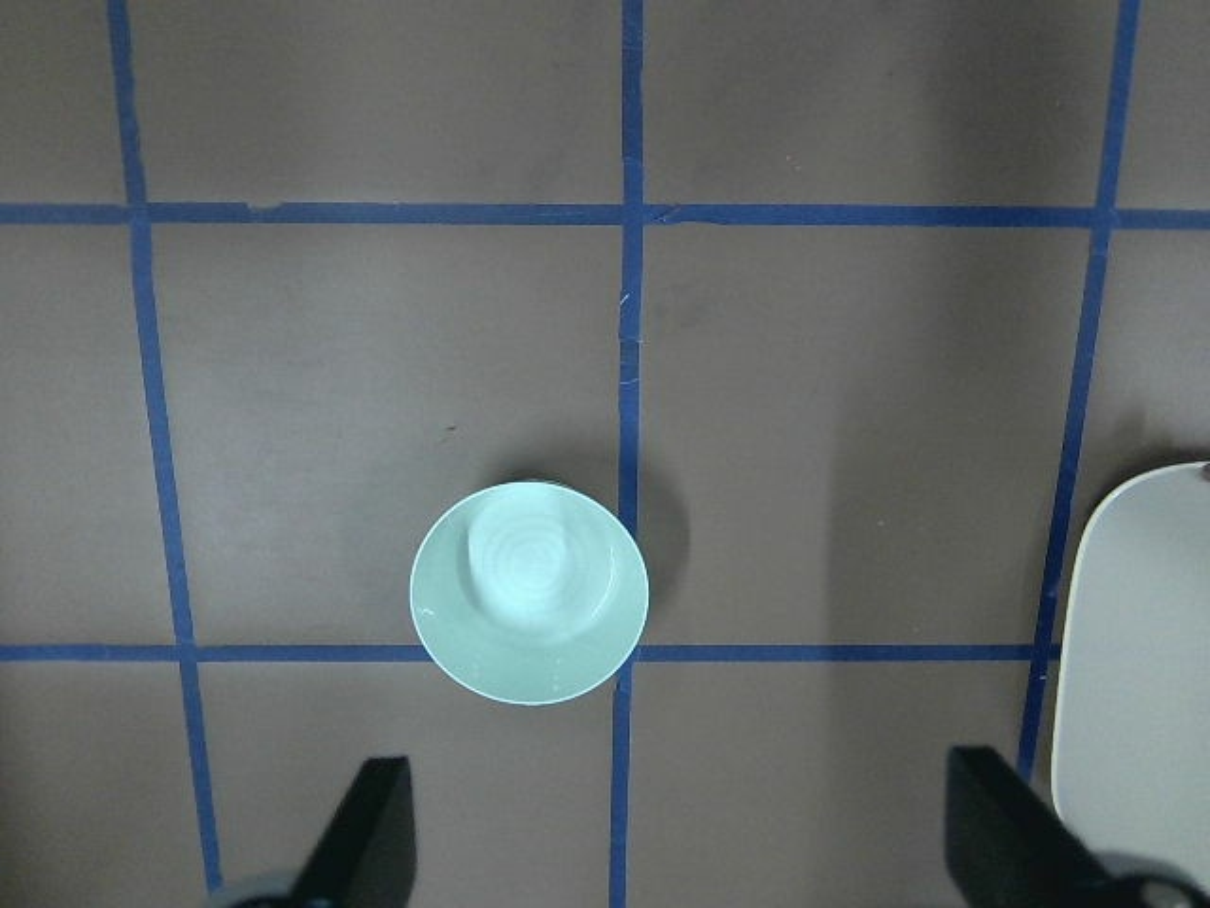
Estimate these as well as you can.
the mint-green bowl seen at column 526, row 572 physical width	11.9 centimetres
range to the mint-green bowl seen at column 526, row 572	47.8 centimetres
